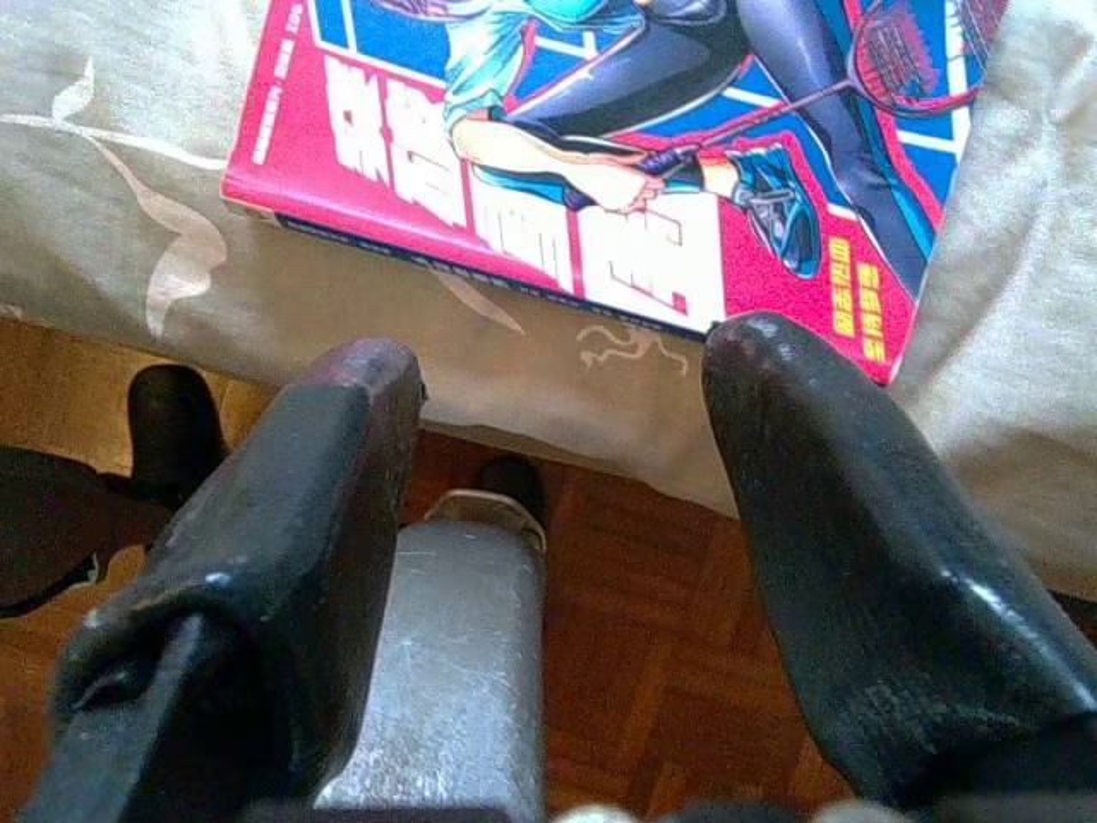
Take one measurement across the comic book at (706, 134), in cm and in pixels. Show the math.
Physical size ≈ 20.0 cm
Opposite edges: (265, 29), (947, 192)
Apparent size = √((947 − 265)² + (192 − 29)²) = 701 px
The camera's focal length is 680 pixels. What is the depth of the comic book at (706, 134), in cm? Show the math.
Distance = focal length × physical size / apparent size = 680 × 20.0 / 701 = 19.4 cm
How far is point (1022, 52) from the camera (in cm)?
20.3
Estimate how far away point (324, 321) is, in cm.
22.9
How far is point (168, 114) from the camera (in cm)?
21.0
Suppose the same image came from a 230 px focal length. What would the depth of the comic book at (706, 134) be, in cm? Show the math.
Distance = focal length × physical size / apparent size = 230 × 20.0 / 701 = 6.6 cm
